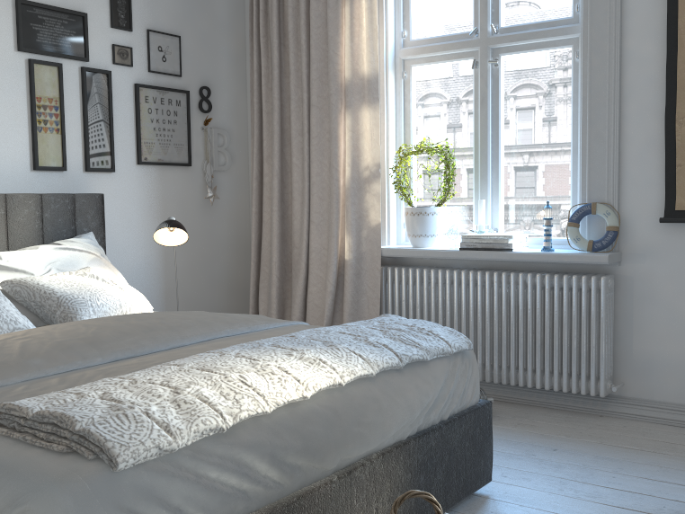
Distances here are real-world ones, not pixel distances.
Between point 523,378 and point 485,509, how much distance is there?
4.24 ft

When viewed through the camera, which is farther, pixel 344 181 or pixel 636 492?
pixel 344 181

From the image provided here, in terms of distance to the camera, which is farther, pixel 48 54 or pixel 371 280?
pixel 371 280

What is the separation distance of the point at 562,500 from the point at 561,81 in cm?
207

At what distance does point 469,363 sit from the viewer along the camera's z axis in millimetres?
2579

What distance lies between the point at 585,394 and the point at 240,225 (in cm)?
225

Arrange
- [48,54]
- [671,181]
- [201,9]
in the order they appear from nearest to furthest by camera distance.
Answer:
[671,181], [48,54], [201,9]

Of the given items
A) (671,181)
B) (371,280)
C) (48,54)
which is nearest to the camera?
(671,181)

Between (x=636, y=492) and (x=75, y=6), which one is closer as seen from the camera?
(x=636, y=492)

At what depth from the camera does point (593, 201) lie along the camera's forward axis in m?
3.61

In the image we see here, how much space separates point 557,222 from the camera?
3.86 meters

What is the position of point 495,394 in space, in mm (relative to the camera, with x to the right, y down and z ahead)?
(764, 687, 3938)

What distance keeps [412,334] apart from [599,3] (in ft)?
6.50

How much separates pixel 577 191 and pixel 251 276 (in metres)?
1.82

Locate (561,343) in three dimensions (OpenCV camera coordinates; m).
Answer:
(1.01, 0.40, 3.66)

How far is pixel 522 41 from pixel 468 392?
2024mm

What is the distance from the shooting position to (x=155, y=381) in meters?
1.80

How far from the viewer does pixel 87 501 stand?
1.41m

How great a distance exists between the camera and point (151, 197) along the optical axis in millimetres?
4280

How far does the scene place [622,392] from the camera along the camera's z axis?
3603 millimetres

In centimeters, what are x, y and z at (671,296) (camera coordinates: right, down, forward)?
(145, 17, 345)

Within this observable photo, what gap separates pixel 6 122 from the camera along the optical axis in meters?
3.61

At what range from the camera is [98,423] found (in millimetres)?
1527
